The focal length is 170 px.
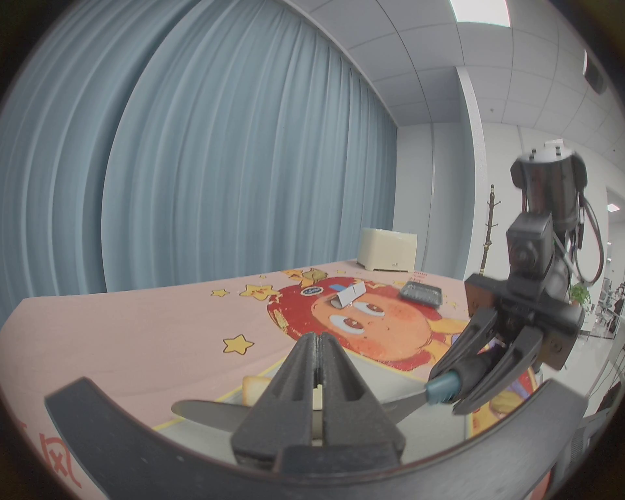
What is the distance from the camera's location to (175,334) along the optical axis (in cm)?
17.1

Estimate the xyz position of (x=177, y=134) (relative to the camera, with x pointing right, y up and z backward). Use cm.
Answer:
(-62.1, 53.3, -56.4)

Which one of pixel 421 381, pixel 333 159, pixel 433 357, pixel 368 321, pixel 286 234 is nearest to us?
pixel 421 381

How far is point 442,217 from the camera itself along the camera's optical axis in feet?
6.947

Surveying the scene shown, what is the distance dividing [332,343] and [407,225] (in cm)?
285.8

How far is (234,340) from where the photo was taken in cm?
19.0

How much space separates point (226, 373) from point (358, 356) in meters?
0.148

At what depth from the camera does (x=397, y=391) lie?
0.415ft

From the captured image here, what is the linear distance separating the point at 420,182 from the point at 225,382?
9.874 ft

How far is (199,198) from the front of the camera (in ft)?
2.229

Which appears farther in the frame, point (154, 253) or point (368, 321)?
point (154, 253)

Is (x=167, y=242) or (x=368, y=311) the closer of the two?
(x=368, y=311)

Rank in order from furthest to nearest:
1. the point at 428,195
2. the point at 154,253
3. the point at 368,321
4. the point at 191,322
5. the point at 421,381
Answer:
the point at 428,195 → the point at 154,253 → the point at 368,321 → the point at 191,322 → the point at 421,381

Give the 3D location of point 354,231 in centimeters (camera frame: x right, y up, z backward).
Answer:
(42.9, 17.8, -169.7)

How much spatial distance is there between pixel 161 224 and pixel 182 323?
0.639m

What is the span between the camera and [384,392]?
0.420 ft

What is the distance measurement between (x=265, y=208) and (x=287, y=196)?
0.615 feet

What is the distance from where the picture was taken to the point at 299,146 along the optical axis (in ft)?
3.419

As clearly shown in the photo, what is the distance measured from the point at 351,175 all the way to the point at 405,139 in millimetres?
1785

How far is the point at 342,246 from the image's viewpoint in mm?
1590

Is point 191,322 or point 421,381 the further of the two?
point 191,322

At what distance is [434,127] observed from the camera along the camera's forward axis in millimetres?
1957

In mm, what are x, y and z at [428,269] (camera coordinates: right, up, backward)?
(1803, -303, -2312)
